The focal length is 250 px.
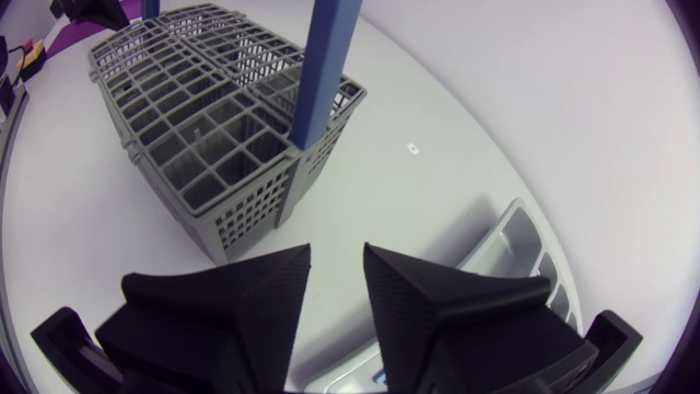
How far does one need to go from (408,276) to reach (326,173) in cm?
22.0

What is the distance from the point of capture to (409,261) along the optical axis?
0.075 metres

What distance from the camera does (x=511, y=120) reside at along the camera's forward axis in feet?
1.428

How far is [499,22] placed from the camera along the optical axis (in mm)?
358

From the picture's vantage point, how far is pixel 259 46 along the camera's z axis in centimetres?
16.8

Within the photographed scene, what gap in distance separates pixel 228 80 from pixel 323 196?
0.509 ft

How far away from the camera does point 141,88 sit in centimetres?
11.1

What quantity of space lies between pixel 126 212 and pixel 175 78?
14.7cm

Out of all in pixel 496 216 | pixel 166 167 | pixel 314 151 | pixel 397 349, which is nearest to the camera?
pixel 397 349

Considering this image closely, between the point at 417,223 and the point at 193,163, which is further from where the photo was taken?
the point at 417,223

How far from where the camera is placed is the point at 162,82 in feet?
0.391

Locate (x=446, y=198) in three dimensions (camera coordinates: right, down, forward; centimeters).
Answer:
(14.7, 1.9, 32.0)

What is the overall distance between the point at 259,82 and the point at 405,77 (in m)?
0.409

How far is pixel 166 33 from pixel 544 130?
2.031 feet

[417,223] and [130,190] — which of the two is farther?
[417,223]

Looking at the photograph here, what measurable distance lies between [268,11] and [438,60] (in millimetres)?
424

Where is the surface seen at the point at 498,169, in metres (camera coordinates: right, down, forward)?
(0.311, -0.030, 0.418)

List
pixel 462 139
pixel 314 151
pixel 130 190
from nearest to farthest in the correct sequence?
pixel 314 151 → pixel 130 190 → pixel 462 139

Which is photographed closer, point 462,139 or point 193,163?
point 193,163

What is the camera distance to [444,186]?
0.331 metres

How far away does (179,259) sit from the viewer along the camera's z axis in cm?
17.5

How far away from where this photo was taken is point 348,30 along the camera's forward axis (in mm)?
82

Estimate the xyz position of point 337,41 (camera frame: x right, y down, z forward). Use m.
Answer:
(-0.001, -0.054, 0.082)
